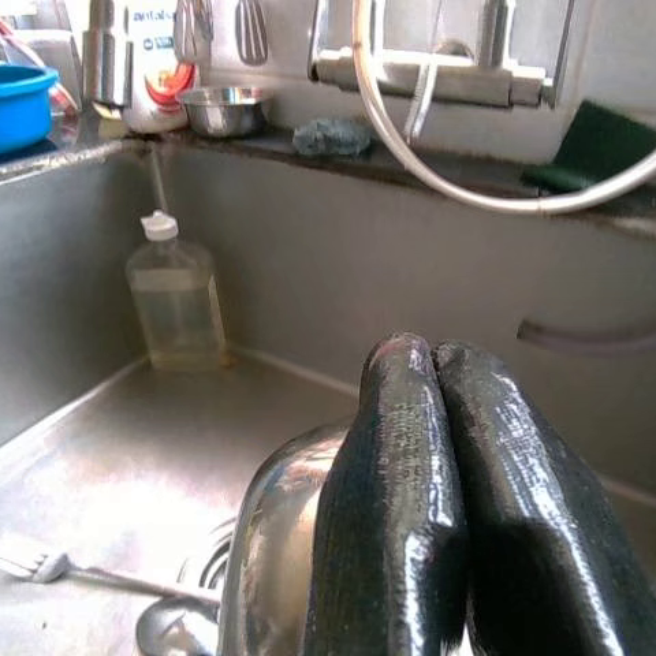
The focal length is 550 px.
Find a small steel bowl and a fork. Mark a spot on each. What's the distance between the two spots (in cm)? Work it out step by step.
Small steel bowl: at (222, 112), depth ≈ 48.0 cm
Fork: at (26, 559), depth ≈ 38.8 cm
Offset in the image plane ≈ 37.1 cm
Depth offset = 48.0 − 38.8 = 9.2 cm
Distance = √(offset in the image plane² + depth offset²) = √(37.1² + 9.2²) = 38.2 cm
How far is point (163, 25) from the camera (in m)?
0.483
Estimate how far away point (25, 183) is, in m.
0.437
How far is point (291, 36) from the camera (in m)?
0.473
